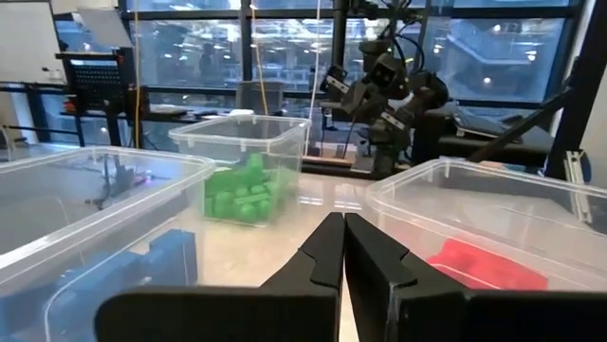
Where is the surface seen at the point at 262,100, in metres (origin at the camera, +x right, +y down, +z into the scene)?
(-0.409, -0.693, 2.857)

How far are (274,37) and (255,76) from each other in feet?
1.55

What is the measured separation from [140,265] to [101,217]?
3.19 inches

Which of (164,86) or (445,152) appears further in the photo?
(164,86)

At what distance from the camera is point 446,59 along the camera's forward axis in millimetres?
3352

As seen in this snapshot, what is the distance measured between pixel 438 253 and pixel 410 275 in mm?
202

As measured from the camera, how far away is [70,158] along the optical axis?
1.163 feet

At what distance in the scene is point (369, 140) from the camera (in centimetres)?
74.6

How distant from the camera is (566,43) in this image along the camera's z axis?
3050 mm

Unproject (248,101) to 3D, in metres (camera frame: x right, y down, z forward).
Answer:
(-0.524, -0.673, 2.808)

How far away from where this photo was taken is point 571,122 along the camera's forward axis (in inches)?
24.06

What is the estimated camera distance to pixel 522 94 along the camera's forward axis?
10.901 ft

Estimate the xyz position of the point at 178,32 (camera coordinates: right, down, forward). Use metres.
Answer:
(-1.480, -1.647, 3.538)

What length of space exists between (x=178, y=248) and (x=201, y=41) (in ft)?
12.25

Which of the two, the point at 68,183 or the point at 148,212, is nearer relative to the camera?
the point at 148,212

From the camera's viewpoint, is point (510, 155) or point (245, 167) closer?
point (245, 167)

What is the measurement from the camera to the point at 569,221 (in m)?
0.32

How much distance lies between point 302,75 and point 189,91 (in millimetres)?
1386

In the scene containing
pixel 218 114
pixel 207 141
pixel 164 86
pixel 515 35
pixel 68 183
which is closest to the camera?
pixel 68 183

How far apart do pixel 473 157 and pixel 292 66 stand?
9.923ft

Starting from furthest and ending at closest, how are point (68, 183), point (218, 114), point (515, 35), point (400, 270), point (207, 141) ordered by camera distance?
point (515, 35) > point (218, 114) > point (207, 141) > point (68, 183) > point (400, 270)

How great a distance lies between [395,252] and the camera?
2.89 inches

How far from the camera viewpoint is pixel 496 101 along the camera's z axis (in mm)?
3375
